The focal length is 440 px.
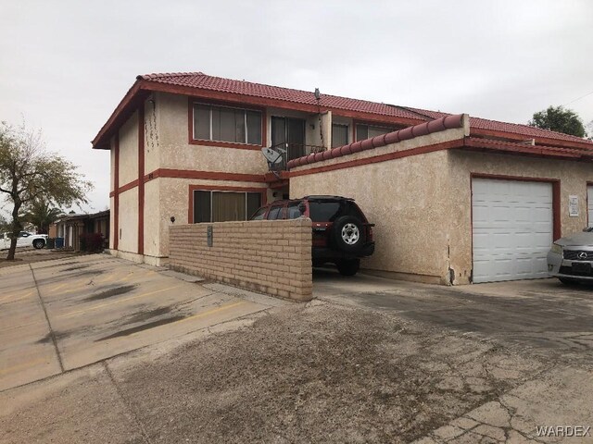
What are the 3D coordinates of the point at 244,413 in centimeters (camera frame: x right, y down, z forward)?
(-43, 159, 366)

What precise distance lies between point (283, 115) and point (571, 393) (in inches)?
599

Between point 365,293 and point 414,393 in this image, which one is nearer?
point 414,393

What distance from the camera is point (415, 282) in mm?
9867

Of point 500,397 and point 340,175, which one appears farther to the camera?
point 340,175

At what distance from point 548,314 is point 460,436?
3963mm

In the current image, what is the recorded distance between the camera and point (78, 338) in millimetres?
6930

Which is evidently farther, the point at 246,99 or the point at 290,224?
the point at 246,99

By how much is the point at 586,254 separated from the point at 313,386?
7.20 metres

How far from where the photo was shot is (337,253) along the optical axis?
927 cm

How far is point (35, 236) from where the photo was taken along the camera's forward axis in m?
42.4

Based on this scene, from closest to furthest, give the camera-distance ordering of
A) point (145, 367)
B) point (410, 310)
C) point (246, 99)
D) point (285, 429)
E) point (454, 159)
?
point (285, 429)
point (145, 367)
point (410, 310)
point (454, 159)
point (246, 99)

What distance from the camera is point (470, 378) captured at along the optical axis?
3.77 m

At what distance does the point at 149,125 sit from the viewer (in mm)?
15953

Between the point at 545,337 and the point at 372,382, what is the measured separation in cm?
226

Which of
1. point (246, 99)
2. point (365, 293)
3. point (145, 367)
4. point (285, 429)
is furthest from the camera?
point (246, 99)

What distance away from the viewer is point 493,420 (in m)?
3.12

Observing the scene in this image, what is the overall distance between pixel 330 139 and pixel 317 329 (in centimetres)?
1262

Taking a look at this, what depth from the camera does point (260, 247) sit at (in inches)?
320

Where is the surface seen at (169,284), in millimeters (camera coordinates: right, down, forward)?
(-3055, 1500, 10633)

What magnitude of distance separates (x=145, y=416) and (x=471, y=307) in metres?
4.83

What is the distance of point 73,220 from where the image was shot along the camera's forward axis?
36.3m

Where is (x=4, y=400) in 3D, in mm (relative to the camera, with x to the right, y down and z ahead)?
(-3137, 1924, 4758)
